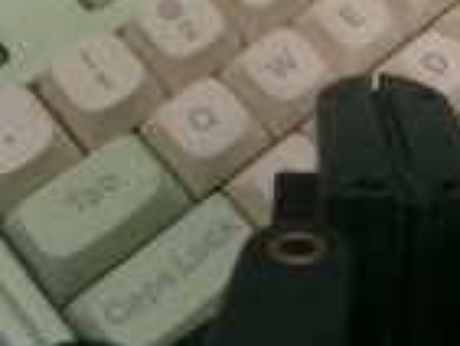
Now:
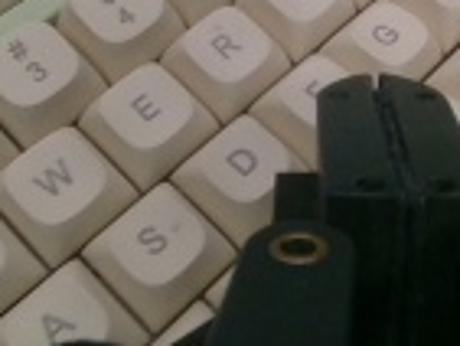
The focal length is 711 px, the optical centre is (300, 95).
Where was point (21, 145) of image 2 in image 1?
[245, 41]
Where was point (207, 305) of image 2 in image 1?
hidden
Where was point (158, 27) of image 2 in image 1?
out of view
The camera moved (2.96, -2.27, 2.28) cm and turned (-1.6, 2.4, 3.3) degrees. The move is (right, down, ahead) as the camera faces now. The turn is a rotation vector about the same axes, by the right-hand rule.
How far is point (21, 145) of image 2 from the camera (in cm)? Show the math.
Match in image 1: (245, 41)
Lens distortion: small
Corrected for the turn = (245, 41) rotated by (1.6, -2.4, -3.3) degrees = (211, 25)
Parallax in x = 211 − 21 = 190 px
Pixels from centre = 211 − 300 = -89 px
Depth = (focal length × move right − pixels from centre × move ahead) / parallax = (711 × 2.96 − (-89) × 2.28) / 190 = (2104.56 − (-202.92)) / 190 = 2307.48 / 190 = 12.1 cm
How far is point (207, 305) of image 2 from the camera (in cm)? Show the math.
Match in image 1: hidden, so can't triangulate
Depth by eye ≈ 10.8 cm
